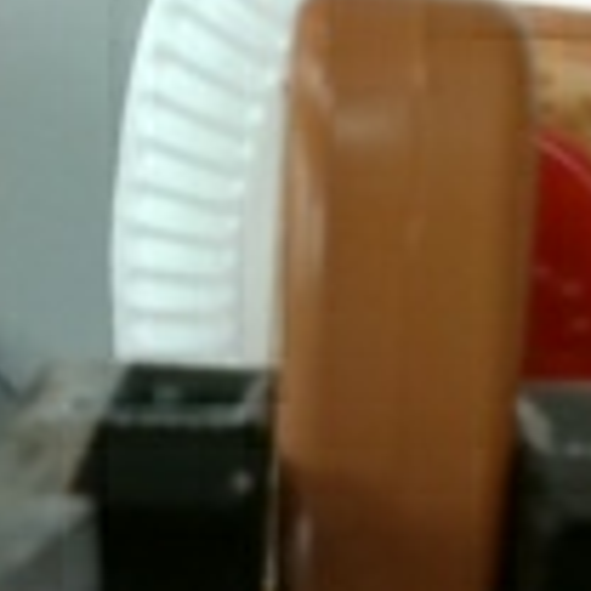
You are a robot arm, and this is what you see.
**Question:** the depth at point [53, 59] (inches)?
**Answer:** 9.2

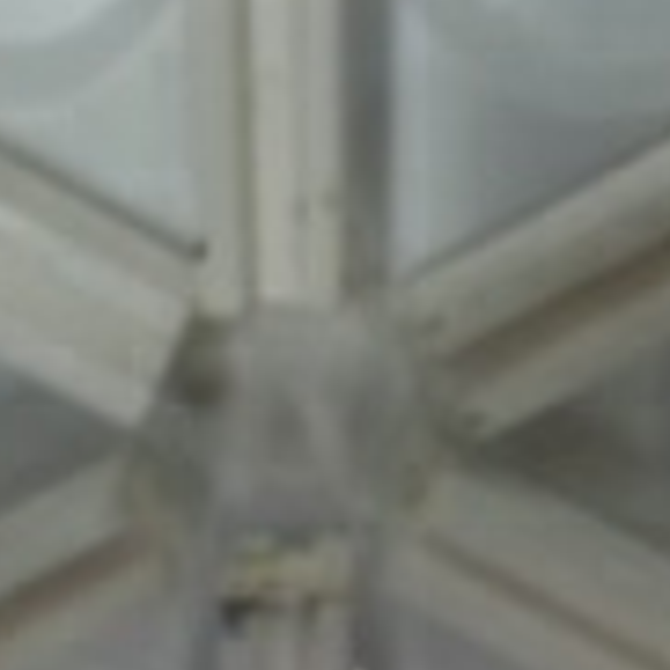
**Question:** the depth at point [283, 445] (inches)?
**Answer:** 3.0

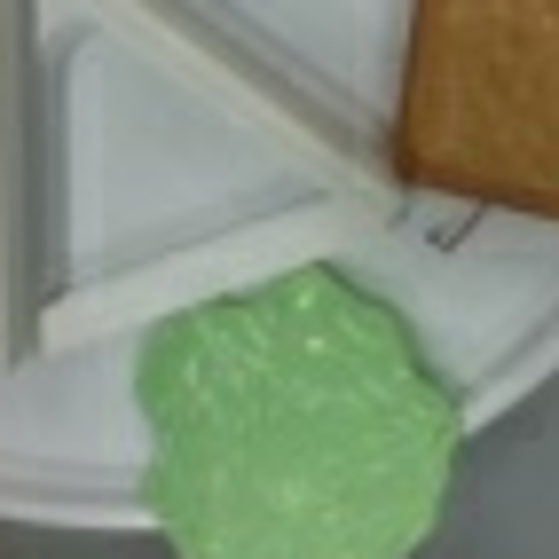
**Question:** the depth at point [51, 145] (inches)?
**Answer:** 9.5

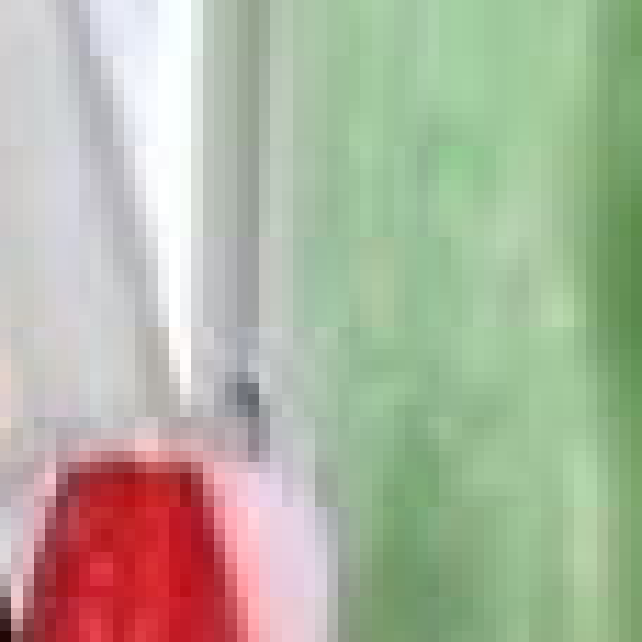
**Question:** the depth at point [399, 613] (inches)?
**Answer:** 2.6

